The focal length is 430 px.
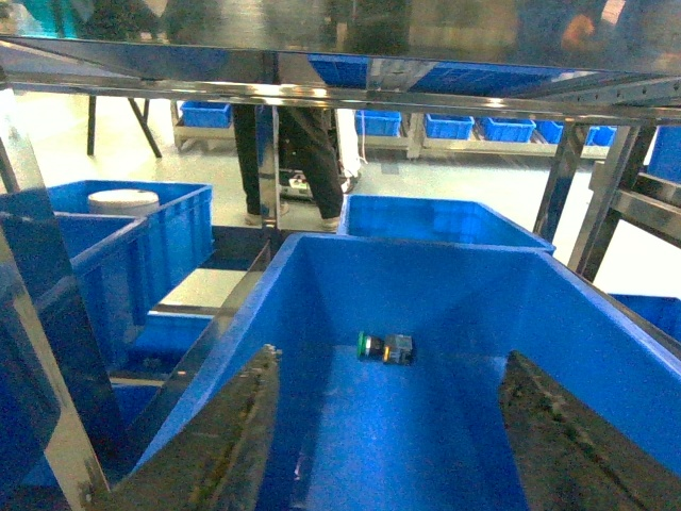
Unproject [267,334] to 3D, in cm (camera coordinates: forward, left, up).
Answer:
(39.9, 7.7, -6.8)

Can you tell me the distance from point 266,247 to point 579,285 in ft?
2.208

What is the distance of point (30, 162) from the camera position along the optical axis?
228 millimetres

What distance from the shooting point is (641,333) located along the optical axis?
370 millimetres

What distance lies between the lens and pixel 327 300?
0.612 metres

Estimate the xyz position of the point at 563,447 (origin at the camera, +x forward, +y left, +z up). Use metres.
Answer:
(0.073, -0.037, -0.032)

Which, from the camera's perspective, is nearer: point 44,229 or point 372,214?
point 44,229

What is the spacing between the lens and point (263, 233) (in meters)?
1.041

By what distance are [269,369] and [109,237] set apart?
500 mm

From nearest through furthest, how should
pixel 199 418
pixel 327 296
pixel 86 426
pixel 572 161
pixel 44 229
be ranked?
pixel 199 418 < pixel 44 229 < pixel 86 426 < pixel 327 296 < pixel 572 161

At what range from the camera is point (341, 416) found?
0.494 metres

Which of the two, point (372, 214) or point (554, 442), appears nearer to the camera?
point (554, 442)

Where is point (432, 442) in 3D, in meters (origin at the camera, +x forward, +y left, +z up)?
(0.467, -0.091, -0.198)

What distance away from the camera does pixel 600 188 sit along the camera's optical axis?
3.049 ft

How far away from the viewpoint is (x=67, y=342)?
0.919 feet

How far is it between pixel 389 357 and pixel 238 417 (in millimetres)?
530

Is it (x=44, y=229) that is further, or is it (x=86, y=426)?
(x=86, y=426)

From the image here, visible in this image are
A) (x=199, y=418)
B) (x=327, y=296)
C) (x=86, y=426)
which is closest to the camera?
(x=199, y=418)

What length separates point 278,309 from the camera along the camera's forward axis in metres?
0.442

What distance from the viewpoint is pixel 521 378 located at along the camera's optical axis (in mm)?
88

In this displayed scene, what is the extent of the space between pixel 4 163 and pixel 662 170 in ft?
3.686

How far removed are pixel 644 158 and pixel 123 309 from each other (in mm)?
994

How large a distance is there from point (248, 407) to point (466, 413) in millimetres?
485
